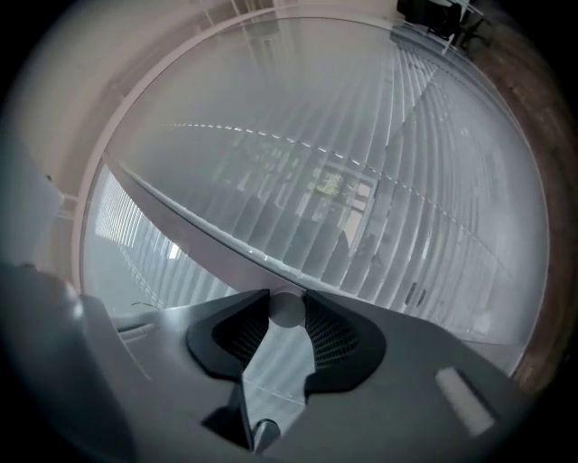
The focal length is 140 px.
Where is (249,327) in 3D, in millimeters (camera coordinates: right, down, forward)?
(-26, 63, 75)

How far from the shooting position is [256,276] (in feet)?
0.362

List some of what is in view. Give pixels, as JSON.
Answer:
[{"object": "slats", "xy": [361, 199]}, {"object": "clear tilt wand", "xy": [189, 217]}]

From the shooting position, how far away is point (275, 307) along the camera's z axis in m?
0.100

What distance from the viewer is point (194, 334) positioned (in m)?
0.044

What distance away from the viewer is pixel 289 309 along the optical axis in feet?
0.328

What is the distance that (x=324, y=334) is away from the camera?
0.240 feet

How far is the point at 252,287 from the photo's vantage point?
11.0 cm

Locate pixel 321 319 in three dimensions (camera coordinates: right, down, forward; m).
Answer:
(0.021, 0.059, 0.078)

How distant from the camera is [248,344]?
0.233ft

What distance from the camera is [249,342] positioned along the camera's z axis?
7.3 cm
